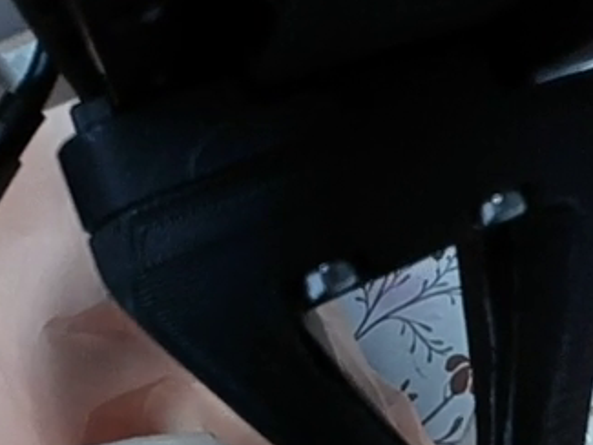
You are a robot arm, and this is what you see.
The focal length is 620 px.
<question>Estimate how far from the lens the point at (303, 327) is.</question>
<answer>6.2 cm</answer>
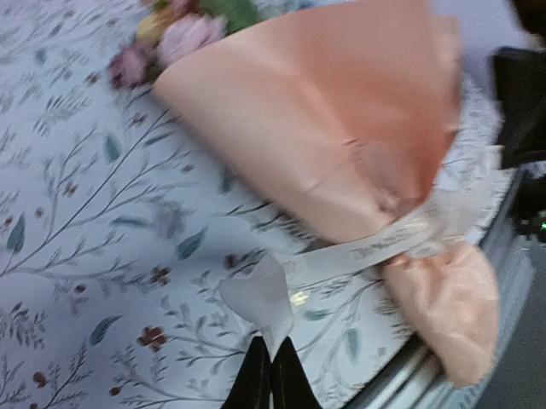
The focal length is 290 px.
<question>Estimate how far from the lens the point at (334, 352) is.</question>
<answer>21.1 cm</answer>
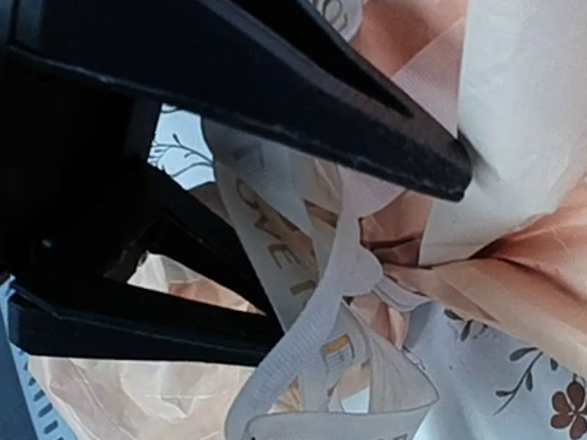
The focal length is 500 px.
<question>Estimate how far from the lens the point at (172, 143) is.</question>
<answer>24.4 cm</answer>
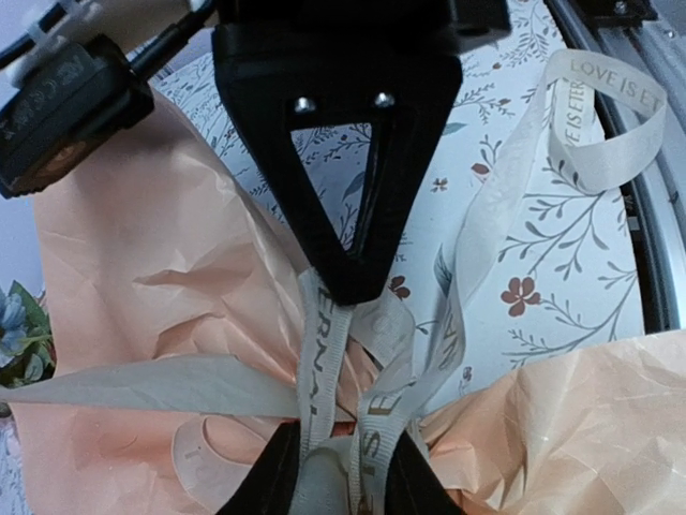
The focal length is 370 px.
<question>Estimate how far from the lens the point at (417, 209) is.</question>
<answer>20.0 cm</answer>
